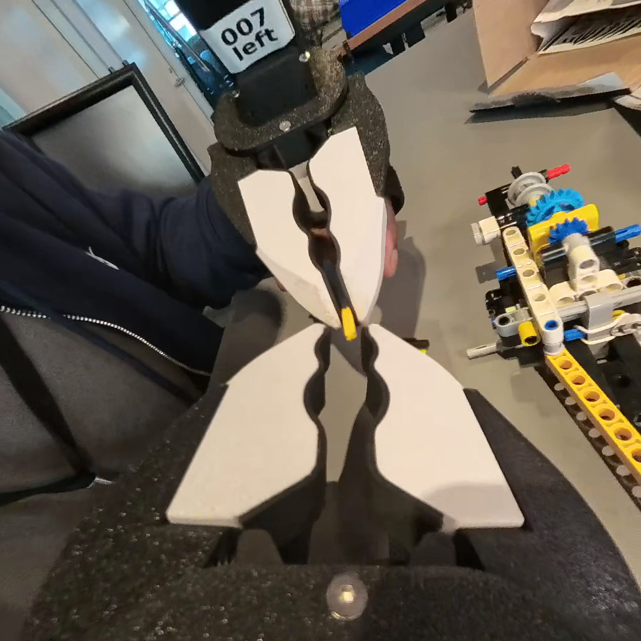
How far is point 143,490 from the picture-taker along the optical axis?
0.222 feet

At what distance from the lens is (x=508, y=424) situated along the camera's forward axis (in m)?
0.080

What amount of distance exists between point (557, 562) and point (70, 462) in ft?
0.867

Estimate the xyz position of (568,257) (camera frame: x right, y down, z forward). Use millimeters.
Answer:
(95, -23, 129)

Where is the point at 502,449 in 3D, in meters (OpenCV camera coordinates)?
(0.041, 0.029, 0.073)

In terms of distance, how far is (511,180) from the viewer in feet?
0.864

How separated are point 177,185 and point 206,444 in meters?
0.817

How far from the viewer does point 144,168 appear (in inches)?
30.23

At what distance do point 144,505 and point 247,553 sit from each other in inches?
0.89

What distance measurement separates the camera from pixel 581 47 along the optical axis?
0.329 m

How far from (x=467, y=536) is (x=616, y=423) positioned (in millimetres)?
92

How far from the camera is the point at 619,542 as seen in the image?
0.347ft

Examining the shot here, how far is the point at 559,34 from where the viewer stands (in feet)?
1.197

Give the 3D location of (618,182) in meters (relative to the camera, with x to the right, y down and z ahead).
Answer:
(0.182, -0.082, 0.208)

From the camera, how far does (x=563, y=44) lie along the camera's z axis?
34.9 cm

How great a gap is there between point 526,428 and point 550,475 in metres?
0.092

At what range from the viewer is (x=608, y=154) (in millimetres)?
228

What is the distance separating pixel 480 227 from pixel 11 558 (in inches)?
11.82
